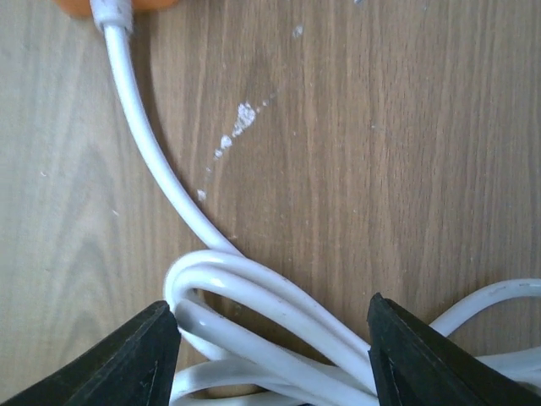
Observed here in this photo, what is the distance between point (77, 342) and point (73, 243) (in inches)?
1.56

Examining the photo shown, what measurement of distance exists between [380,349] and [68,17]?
16.0 centimetres

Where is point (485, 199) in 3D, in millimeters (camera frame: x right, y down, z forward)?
(92, -2, 141)

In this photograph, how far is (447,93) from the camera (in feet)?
0.46

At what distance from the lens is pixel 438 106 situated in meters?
0.14

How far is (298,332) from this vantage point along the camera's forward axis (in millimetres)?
103

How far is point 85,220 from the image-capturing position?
129 millimetres

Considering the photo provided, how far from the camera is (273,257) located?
13.5cm

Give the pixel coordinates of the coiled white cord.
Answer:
(118,51)

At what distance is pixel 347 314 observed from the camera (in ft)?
0.45

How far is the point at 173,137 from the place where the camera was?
131mm

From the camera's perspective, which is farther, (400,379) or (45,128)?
(45,128)

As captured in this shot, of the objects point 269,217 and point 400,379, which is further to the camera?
point 269,217

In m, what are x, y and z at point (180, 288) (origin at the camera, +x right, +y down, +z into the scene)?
(-0.030, 0.028, 0.110)

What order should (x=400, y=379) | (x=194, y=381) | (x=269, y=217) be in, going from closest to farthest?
(x=400, y=379) < (x=194, y=381) < (x=269, y=217)

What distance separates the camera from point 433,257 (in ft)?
0.46

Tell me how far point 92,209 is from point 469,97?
0.16m

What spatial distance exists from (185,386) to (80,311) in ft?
0.17
